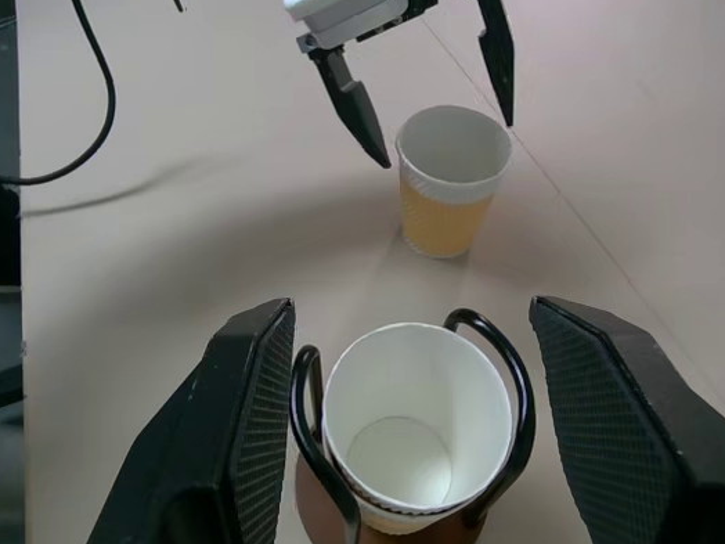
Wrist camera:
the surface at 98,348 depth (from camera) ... 337 mm
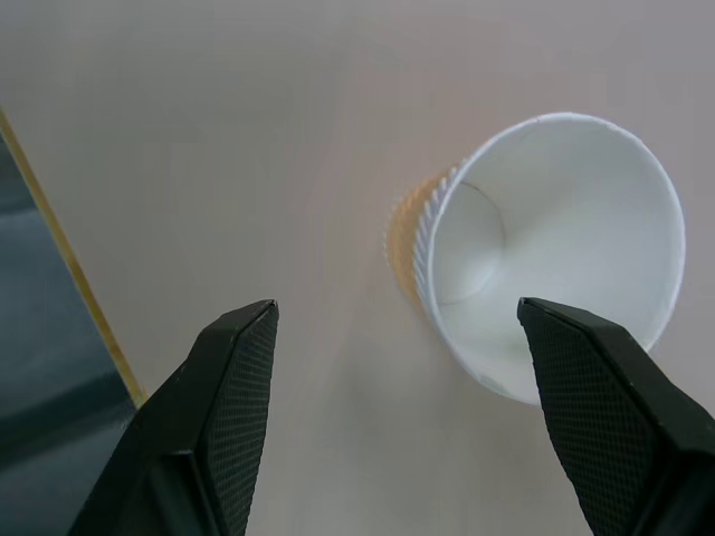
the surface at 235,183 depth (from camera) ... 179 mm
